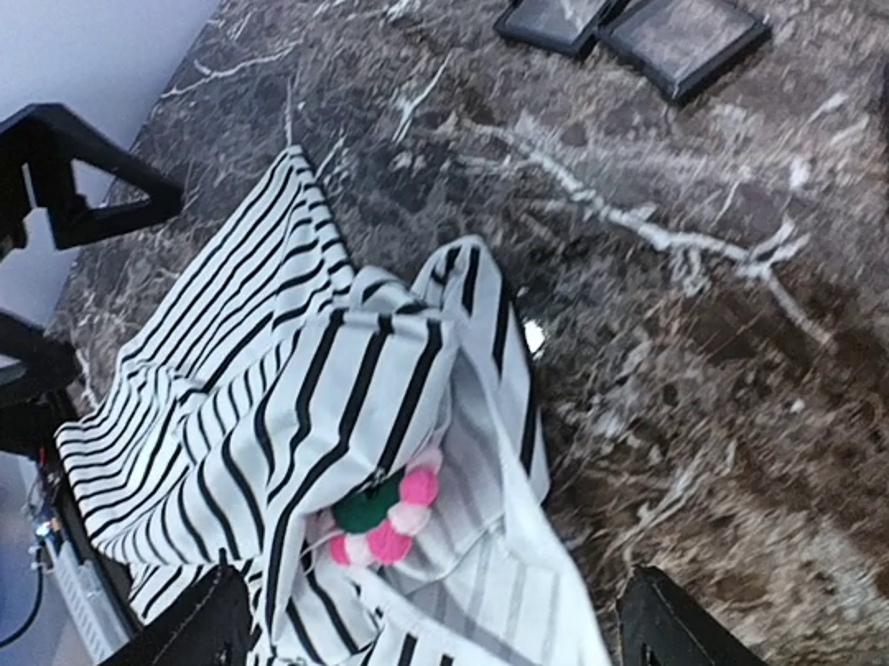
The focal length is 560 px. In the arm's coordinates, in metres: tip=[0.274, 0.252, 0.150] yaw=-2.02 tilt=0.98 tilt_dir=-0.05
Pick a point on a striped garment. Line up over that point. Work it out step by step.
Striped garment: pixel (288, 377)
Spot straight below the gripper: (611, 566)
Error right in the image: about -0.093 m
Error up in the image: about 0.071 m
Image right, in the arm's axes = (cos(yaw), sin(yaw)) = (cos(-2.02), sin(-2.02)) = (-0.434, -0.901)
Image up, in the arm's axes = (-sin(yaw), cos(yaw)) = (0.901, -0.434)
Move = error right * image right + error up * image up = -0.093 * (-0.434, -0.901) + 0.071 * (0.901, -0.434) = (0.104, 0.053) m
New position = tip + move = (0.274, 0.252) + (0.104, 0.053) = (0.378, 0.305) m
Length of the move = sqrt(0.104^2 + 0.053^2) = 0.117 m
Lined up to begin with (within 0.02 m)? 0.117 >= 0.02, so no
